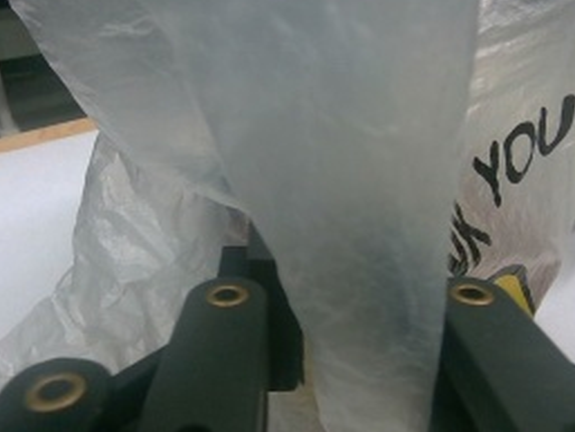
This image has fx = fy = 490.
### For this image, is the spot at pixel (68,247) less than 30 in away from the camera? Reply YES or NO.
YES

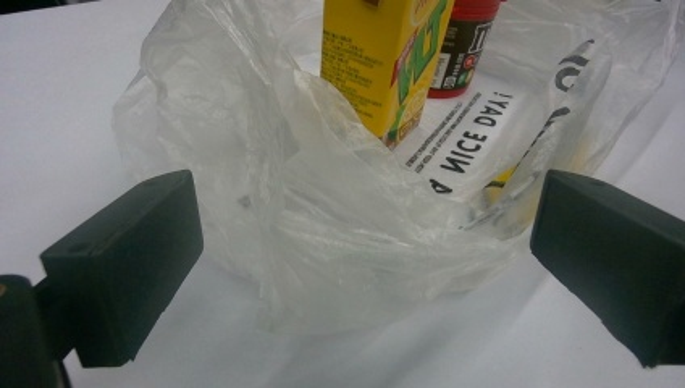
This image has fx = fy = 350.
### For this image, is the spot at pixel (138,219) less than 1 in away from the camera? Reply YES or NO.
NO

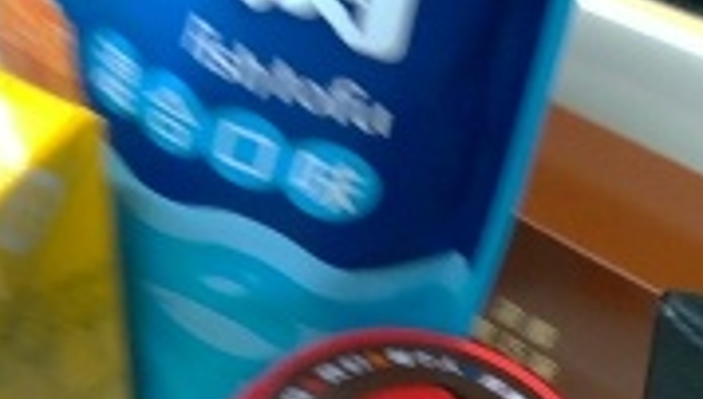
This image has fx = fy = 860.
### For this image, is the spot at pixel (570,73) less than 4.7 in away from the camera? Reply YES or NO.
NO

